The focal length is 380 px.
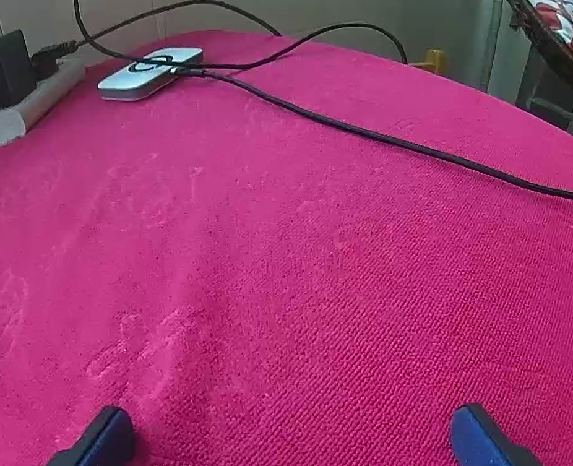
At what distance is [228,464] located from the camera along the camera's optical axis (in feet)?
0.313

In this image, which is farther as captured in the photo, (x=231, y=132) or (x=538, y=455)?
(x=231, y=132)

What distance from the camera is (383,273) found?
14.5 cm

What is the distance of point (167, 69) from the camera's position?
0.954 feet

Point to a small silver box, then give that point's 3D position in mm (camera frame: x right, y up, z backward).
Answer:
[149, 73], at (-113, 138, -288)

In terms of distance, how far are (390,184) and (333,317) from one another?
0.277 feet

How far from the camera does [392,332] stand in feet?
0.413

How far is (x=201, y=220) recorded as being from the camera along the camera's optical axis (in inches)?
6.75

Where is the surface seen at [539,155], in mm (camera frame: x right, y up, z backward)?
(167, 59, -211)

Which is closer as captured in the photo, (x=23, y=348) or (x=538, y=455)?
(x=538, y=455)

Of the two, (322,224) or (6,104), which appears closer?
(322,224)

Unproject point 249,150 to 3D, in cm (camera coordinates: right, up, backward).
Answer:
(-2.0, 4.7, -21.1)

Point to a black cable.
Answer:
(418, 147)

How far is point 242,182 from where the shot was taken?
0.190m

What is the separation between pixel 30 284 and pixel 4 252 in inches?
1.61

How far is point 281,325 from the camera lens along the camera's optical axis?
0.130 meters

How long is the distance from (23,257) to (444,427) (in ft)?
0.663

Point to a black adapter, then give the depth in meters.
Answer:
(10, 83), 0.246 meters

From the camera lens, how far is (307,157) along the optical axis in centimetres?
20.4

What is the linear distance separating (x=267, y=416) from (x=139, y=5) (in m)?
0.493
